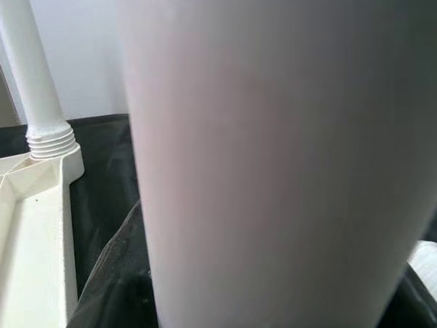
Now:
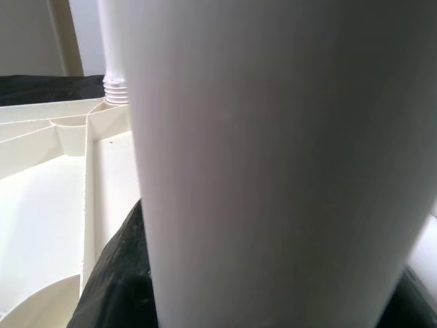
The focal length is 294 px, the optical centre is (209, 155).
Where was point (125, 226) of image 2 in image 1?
on the gripper
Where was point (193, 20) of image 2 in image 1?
out of view
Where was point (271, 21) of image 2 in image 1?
out of view
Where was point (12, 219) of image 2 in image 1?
out of view
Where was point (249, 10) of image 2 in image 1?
out of view
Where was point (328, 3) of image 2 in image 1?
out of view
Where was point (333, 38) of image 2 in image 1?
out of view
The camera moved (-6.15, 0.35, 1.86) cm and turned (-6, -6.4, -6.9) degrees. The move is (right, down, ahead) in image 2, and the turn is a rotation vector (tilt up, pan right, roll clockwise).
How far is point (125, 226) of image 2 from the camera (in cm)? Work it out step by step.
In image 1: it moves with the camera, so can't triangulate
Depth by eye ≈ 7.6 cm
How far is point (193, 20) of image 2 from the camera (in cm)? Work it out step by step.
In image 1: out of view, so can't triangulate
Depth by eye ≈ 4.5 cm
